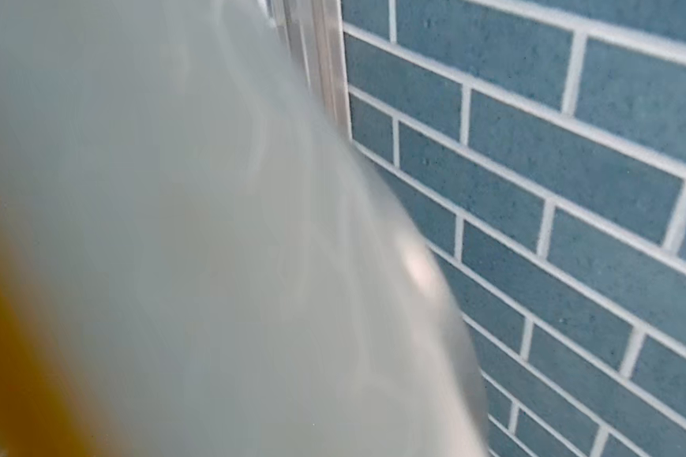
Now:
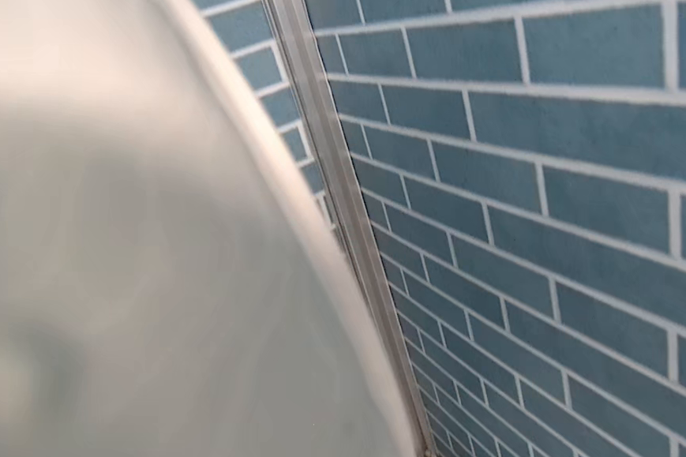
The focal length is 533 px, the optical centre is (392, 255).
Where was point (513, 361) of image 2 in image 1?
[649, 304]
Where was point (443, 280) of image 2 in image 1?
[512, 143]
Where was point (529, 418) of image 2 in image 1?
[634, 395]
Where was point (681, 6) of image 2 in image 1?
out of view
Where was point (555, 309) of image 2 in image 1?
out of view
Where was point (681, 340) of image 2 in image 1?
out of view
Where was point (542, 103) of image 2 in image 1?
out of view
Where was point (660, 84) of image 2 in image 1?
out of view
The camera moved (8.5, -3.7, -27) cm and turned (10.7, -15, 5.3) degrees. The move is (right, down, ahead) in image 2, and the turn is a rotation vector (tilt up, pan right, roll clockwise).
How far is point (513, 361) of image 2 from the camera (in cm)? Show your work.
In image 1: (649, 304)
Lens distortion: small, but non-square pixels can throw off triangulation
Estimated depth ≈ 48.6 cm
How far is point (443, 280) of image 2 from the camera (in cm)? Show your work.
In image 1: (512, 143)
Lens distortion: small, but non-square pixels can throw off triangulation
Estimated depth ≈ 54.1 cm
